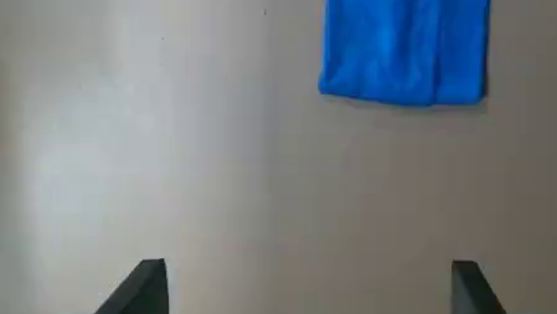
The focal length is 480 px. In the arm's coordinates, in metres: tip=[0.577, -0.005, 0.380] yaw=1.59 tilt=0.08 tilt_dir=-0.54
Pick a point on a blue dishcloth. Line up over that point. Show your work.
Blue dishcloth: pixel (407, 19)
Going straight down, the gripper lands at: (346, 85)
Gap right in the image: about 0.063 m
Gap up in the image: about 0.070 m
Image right, in the arm's axes = (cos(yaw), sin(yaw)) = (cos(1.59), sin(1.59)) = (-0.019, 1.000)
Image up, in the arm's axes = (-sin(yaw), cos(yaw)) = (-1.000, -0.019)
Move = gap right * image right + gap up * image up = 0.063 * (-0.019, 1.000) + 0.070 * (-1.000, -0.019) = (-0.071, 0.062) m
New position = tip + move = (0.577, -0.005) + (-0.071, 0.062) = (0.506, 0.057) m
Length of the move = sqrt((-0.071)^2 + 0.062^2) = 0.094 m
Lined up to begin with (within 0.02 m)? 0.094 >= 0.02, so no
